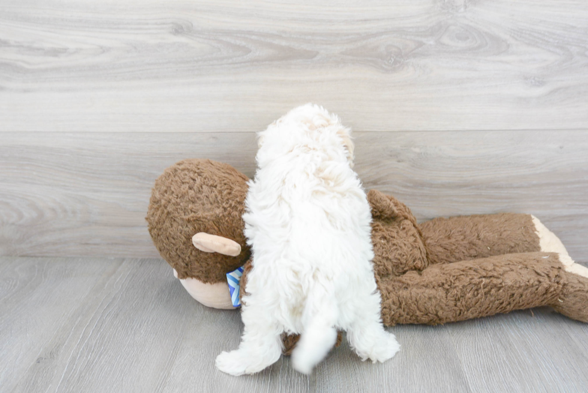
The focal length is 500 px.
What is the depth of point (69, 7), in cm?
64.4
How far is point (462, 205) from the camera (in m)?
0.71
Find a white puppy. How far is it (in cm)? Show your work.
Position in the image: (307, 250)
Endpoints: (307, 372), (309, 104)
Apparent size = √((309 - 307)² + (372 - 104)²) = 268 px
Actual size ≈ 28.6 cm
Distance = focal length · actual size / apparent size = 500 · 28.6 / 268 = 53.4 cm
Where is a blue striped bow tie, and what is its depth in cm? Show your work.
Position in the image: (234, 285)
Endpoints: (234, 270), (234, 306)
Apparent size = 306 - 270 = 36 px
Actual size ≈ 4.4 cm
Distance = focal length · actual size / apparent size = 500 · 4.4 / 36 = 61.1 cm
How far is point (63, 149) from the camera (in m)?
0.71
